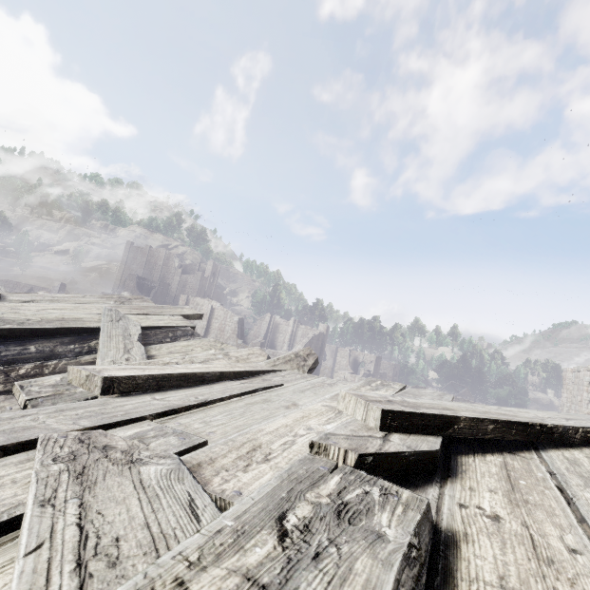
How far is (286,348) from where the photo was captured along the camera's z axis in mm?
46945

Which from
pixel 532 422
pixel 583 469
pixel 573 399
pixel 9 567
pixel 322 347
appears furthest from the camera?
pixel 322 347

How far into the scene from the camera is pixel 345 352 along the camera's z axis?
51.0 metres

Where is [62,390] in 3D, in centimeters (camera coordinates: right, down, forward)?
(-237, 97, 307)

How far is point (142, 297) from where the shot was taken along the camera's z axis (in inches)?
270

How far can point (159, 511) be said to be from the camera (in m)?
1.05

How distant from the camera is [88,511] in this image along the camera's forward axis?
101 centimetres

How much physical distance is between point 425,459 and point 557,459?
1.29 metres

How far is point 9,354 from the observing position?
3.57 m

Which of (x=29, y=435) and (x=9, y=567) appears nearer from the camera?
(x=9, y=567)

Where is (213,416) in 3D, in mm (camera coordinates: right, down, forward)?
(-639, 952, 2362)

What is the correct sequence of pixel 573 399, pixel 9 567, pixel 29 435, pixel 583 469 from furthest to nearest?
pixel 573 399 → pixel 583 469 → pixel 29 435 → pixel 9 567

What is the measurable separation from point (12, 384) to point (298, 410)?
3.02 m

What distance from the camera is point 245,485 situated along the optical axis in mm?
1348

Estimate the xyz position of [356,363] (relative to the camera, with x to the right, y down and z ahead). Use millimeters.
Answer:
(11133, 12522, 55261)

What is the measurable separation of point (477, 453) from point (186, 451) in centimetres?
196

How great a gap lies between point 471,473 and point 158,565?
5.91 feet

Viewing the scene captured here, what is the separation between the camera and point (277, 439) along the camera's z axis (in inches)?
76.6

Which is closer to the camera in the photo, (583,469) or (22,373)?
(583,469)

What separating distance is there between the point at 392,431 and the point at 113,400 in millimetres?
2073

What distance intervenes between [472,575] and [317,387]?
9.39 feet

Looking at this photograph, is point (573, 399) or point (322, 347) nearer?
point (573, 399)

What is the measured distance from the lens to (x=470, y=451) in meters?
2.18
